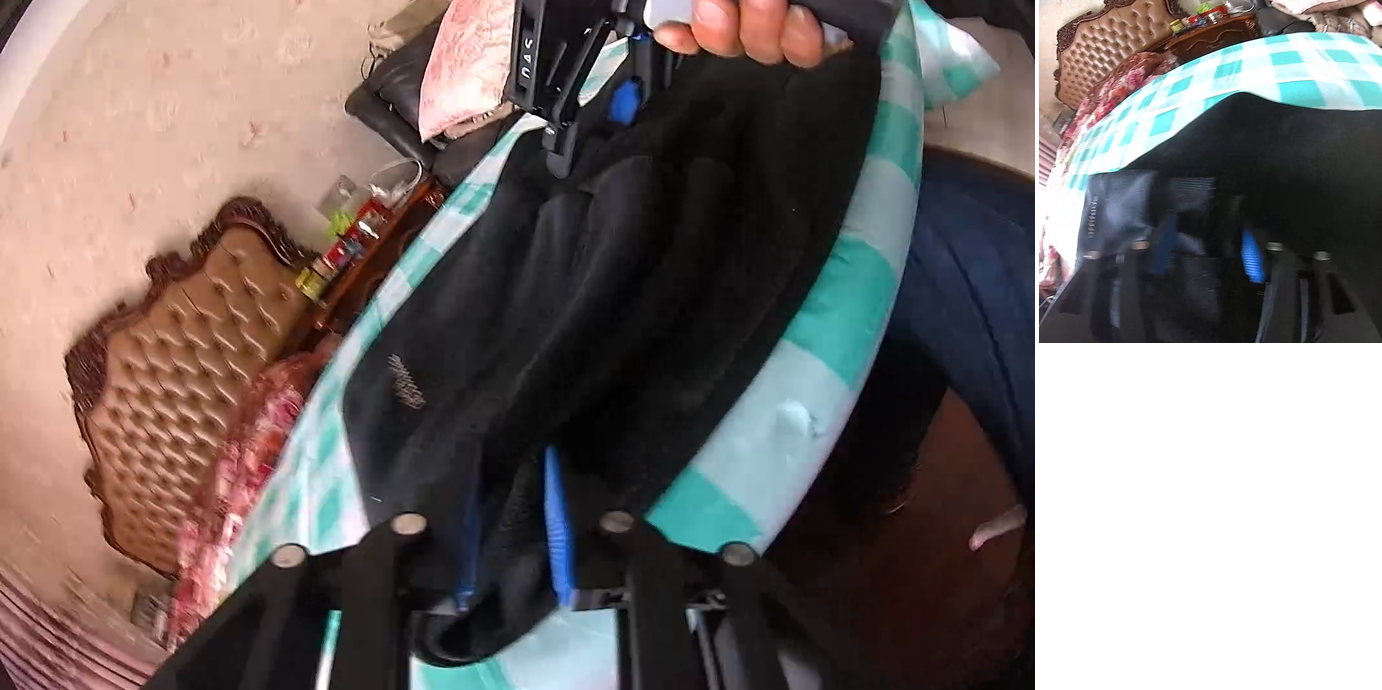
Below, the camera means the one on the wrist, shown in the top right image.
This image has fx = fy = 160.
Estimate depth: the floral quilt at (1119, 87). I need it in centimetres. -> around 76.1cm
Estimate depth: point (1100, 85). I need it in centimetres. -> around 116.4cm
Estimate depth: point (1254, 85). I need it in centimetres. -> around 20.9cm
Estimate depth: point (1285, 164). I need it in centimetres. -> around 11.6cm
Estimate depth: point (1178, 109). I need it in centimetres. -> around 26.7cm
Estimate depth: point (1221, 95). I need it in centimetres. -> around 23.1cm
